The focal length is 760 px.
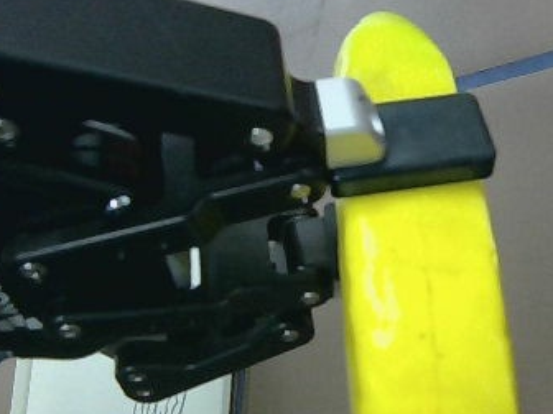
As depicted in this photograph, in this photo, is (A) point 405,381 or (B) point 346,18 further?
(B) point 346,18

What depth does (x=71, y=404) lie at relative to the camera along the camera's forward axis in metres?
0.775

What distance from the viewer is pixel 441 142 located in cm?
17.8

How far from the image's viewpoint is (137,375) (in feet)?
0.764

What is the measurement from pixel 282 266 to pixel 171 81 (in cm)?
7.1

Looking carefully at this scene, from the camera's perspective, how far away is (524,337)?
399 millimetres

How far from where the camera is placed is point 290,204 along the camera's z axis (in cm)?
18.6

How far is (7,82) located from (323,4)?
0.456 meters

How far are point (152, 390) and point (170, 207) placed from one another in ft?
0.263

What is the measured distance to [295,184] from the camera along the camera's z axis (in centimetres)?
18.2

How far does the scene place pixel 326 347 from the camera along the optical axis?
0.516 metres

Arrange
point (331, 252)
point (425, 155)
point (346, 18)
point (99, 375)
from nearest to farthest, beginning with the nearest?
1. point (425, 155)
2. point (331, 252)
3. point (346, 18)
4. point (99, 375)

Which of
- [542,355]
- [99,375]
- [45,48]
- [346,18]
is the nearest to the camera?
[45,48]

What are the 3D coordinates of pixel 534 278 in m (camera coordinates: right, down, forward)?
(0.140, 0.039, 0.401)

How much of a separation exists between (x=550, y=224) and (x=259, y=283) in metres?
0.241

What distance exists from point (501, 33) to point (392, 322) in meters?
0.329

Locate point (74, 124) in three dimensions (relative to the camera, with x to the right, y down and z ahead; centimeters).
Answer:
(-4.2, -1.7, 16.6)

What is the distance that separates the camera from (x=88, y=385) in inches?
29.89

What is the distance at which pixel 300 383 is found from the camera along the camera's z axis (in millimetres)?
531

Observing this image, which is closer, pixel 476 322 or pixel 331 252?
pixel 476 322

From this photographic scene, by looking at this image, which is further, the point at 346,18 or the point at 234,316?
the point at 346,18

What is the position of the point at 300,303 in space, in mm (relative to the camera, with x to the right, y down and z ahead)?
(7, 27, 214)

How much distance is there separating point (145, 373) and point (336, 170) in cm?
9.4
